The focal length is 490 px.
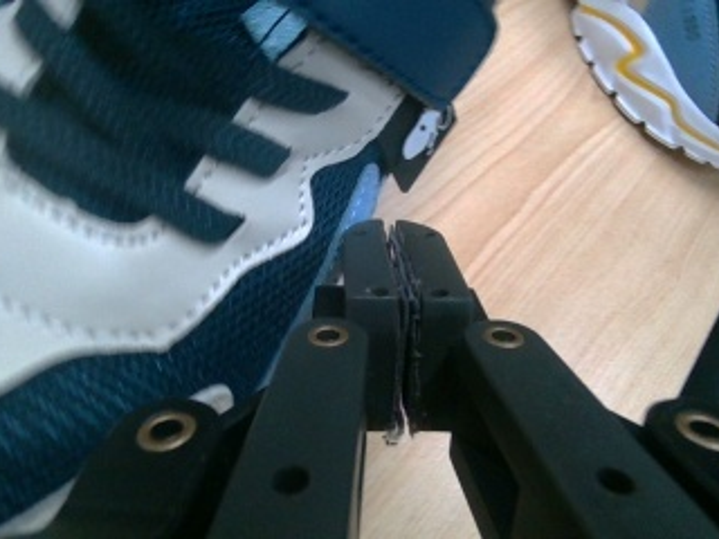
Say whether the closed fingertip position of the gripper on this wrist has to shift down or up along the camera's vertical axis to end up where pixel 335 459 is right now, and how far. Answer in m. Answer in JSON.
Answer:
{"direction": "down", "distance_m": 0.025}

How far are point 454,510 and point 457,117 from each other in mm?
135

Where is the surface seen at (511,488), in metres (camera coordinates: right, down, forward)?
(0.021, 0.030, 0.067)

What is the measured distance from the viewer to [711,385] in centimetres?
27.8

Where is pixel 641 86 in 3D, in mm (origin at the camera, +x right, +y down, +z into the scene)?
(125, -81, 216)

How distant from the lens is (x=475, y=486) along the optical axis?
7.4 centimetres

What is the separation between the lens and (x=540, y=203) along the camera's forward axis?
18.7cm

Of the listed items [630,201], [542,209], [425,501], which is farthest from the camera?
[630,201]

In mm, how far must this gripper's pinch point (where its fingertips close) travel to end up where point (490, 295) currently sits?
70

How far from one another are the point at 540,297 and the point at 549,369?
10.9cm

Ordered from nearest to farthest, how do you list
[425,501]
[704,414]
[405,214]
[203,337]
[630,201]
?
1. [704,414]
2. [203,337]
3. [425,501]
4. [405,214]
5. [630,201]

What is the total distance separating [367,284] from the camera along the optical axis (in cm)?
8.5

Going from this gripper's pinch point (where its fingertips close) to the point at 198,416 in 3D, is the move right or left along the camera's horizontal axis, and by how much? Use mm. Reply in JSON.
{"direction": "left", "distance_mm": 25}

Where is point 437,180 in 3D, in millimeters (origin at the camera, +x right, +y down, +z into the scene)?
(27, -31, 172)

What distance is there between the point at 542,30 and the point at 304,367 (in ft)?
0.73

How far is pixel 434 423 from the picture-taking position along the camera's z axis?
0.09 m

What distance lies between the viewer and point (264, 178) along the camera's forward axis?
0.12m

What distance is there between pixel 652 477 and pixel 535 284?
0.13 meters

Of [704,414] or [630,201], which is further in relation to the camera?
[630,201]

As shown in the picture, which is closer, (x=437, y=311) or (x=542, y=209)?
(x=437, y=311)

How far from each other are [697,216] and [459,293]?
19.4 centimetres

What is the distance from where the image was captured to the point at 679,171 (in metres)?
0.23

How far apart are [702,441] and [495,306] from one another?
10.5 cm

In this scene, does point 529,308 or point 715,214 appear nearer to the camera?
point 529,308

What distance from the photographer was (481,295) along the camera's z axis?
6.37 inches

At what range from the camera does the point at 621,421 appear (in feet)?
0.21

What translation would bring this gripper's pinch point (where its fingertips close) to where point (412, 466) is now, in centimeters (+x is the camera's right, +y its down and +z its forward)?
(1.0, 5.9, 2.6)
